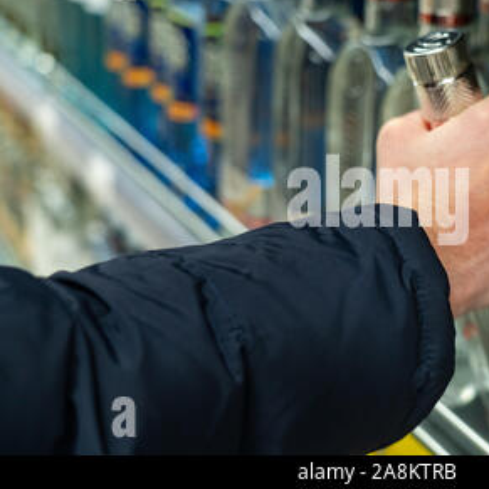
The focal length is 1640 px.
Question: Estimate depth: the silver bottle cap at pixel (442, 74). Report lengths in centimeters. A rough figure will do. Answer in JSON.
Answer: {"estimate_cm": 99}

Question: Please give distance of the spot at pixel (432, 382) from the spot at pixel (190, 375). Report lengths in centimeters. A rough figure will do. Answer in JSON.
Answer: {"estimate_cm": 14}

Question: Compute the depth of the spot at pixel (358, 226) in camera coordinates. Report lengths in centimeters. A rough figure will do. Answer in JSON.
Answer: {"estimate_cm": 98}

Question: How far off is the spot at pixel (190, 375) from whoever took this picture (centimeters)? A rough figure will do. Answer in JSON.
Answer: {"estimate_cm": 89}

